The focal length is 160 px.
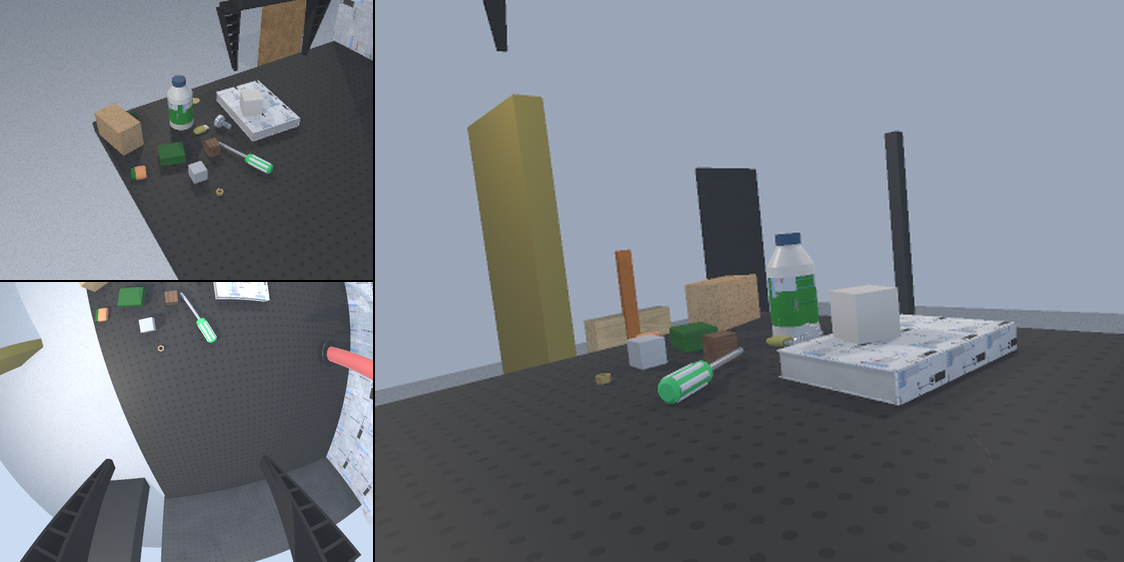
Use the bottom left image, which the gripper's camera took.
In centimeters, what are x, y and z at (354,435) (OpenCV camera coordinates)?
(63.7, 5.0, 35.7)

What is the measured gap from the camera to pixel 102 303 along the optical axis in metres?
0.26

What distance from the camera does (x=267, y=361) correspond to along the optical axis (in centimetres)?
34.4

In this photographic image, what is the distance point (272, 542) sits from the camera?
1.151 feet

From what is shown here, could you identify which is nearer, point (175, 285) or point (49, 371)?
point (175, 285)

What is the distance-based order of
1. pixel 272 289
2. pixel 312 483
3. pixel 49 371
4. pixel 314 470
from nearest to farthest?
pixel 272 289
pixel 312 483
pixel 314 470
pixel 49 371

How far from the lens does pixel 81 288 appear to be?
725 millimetres

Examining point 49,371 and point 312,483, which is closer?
point 312,483

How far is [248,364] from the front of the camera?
1.144 feet

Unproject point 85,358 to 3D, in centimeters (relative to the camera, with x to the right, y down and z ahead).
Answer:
(-81.7, -51.3, 103.3)

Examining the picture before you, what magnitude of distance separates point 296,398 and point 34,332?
1.96 meters

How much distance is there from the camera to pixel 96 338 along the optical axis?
0.96 meters

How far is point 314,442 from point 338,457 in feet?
0.56

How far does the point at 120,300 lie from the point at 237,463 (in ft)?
1.87

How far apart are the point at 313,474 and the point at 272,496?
0.23 m

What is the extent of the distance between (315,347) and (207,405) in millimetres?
370

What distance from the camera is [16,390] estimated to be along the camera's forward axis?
1072 millimetres

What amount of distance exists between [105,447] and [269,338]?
1.64m

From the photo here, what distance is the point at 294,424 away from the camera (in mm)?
442

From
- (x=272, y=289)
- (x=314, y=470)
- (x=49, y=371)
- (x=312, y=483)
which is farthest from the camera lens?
(x=49, y=371)

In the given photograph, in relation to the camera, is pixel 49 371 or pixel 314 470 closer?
pixel 314 470

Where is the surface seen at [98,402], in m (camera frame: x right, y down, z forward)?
(-0.767, -0.167, 1.236)

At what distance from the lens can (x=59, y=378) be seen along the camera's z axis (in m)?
1.09
